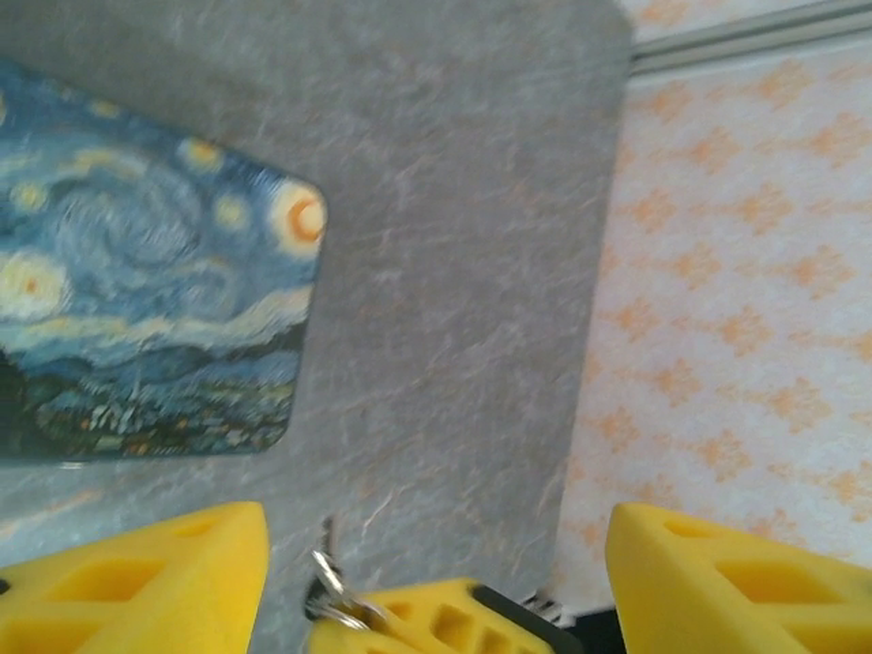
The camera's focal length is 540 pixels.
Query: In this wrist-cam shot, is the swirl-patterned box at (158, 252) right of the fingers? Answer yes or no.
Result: No.
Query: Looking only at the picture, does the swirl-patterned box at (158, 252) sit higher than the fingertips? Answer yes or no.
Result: Yes.
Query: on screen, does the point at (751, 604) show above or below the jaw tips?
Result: The point at (751, 604) appears below the jaw tips in the image.
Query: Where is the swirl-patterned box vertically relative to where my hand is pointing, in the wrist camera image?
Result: Offset is 0.9 centimetres up.
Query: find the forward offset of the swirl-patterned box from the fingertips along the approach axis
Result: 12.5 centimetres ahead.
